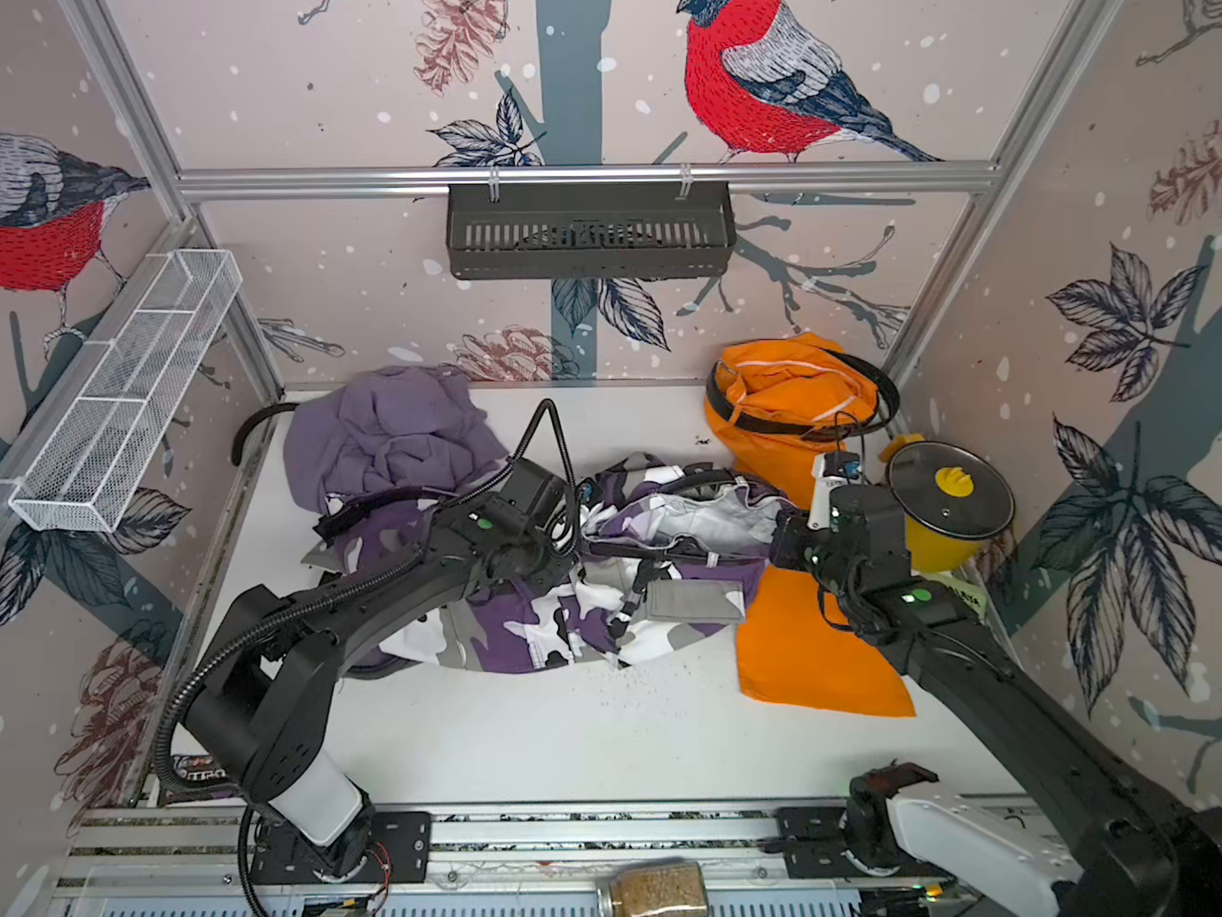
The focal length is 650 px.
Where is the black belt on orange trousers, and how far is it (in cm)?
(859, 426), 112.8 cm
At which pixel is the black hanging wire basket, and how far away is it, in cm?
(495, 232), 95.8 cm
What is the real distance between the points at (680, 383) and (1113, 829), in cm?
94.6
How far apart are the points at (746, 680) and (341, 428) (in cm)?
74.6
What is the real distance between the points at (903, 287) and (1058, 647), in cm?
60.7
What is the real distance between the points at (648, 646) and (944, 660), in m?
0.378
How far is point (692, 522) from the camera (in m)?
0.971
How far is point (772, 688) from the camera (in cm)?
85.4
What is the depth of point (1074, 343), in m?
0.794
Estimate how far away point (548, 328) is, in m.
1.192
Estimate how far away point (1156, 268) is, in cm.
68.7
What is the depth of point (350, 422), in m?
1.099
